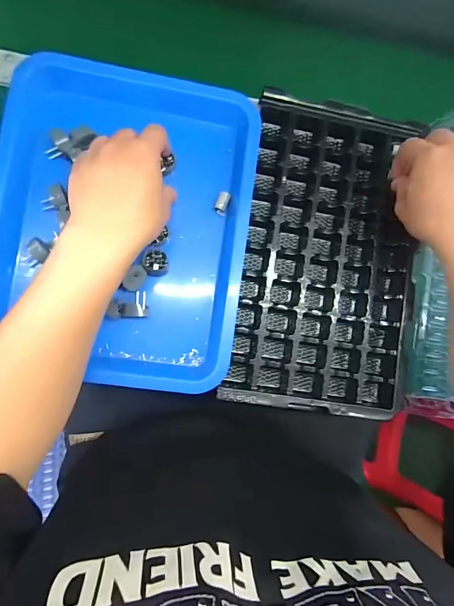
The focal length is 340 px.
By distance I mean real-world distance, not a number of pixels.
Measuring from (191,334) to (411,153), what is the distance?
0.963 ft

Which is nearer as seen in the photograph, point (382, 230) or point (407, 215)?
point (407, 215)

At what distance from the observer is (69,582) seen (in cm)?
22.5

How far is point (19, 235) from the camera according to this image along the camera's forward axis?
1.198ft

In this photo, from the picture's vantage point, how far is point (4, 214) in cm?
34.8

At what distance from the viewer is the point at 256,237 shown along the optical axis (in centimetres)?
40.1

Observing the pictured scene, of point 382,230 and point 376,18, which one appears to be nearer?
point 382,230

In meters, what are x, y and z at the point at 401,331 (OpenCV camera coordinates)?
(0.197, 0.033, 0.382)

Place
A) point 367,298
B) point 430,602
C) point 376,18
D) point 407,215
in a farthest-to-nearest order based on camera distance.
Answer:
point 376,18 → point 367,298 → point 407,215 → point 430,602

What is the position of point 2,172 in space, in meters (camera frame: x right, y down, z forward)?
(-0.228, -0.133, 0.343)

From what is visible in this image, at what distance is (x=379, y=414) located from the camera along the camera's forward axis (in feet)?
1.206

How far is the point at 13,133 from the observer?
0.347 metres

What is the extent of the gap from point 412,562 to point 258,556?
12.8 centimetres

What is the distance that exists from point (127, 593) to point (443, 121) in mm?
585

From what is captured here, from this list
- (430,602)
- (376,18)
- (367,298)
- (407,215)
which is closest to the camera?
(430,602)

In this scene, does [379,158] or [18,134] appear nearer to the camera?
[18,134]

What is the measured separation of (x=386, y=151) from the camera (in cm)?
40.1

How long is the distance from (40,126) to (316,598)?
493 millimetres

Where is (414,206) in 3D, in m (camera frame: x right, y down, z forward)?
(0.186, -0.095, 0.335)

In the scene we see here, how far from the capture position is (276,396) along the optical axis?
357 mm

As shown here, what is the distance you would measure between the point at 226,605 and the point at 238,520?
0.315 feet

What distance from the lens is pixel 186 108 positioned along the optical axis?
419 mm

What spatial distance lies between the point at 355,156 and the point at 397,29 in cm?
216.1
